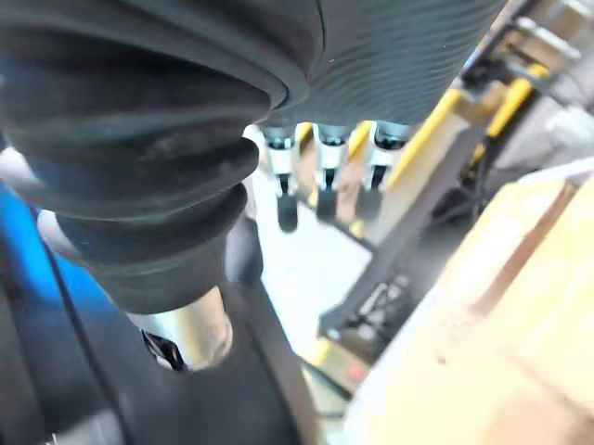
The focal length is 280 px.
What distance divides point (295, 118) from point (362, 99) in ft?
0.09

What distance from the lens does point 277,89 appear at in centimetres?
6.5

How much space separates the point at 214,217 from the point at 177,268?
0.02 metres

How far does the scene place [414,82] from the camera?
73mm

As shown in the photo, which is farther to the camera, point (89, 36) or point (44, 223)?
point (44, 223)

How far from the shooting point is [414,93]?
0.08 m

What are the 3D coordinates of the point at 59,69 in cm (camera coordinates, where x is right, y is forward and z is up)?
(-3.0, 3.6, 2.1)

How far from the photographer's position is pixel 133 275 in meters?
0.08

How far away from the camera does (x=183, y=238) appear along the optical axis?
0.08 m

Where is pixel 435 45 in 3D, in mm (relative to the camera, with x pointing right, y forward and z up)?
(32, 60, 41)

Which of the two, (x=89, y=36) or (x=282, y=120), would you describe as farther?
(x=282, y=120)

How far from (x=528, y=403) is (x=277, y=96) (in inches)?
11.38

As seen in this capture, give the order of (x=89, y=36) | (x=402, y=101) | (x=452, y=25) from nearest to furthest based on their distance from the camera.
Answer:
(x=89, y=36), (x=452, y=25), (x=402, y=101)

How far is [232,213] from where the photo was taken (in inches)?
3.53

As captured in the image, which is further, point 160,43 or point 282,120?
point 282,120

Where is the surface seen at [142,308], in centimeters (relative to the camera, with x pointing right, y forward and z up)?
(-4.9, 9.3, -2.5)

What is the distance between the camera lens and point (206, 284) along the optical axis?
0.10 meters

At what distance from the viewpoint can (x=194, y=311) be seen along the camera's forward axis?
10.7 cm

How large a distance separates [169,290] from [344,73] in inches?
3.20

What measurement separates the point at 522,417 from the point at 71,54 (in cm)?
31.9

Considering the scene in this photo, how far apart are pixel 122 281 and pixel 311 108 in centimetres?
7.8

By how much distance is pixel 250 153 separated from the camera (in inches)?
2.55

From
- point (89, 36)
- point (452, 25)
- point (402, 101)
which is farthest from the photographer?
point (402, 101)
